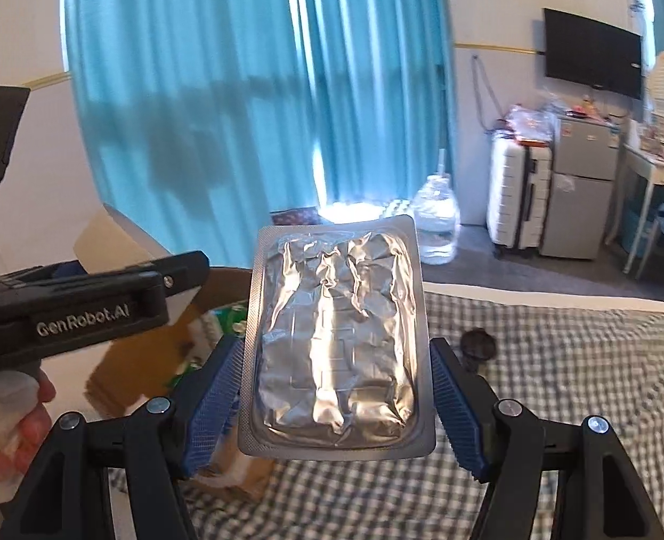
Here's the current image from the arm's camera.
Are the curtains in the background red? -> No, they're blue
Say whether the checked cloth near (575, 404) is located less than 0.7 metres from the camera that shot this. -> yes
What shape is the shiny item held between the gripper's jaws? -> It is a rectangle with rounded corners.
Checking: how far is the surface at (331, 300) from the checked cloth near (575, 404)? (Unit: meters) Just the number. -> 0.44
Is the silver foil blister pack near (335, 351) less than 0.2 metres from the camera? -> yes
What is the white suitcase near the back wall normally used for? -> Carrying belongings when travelling
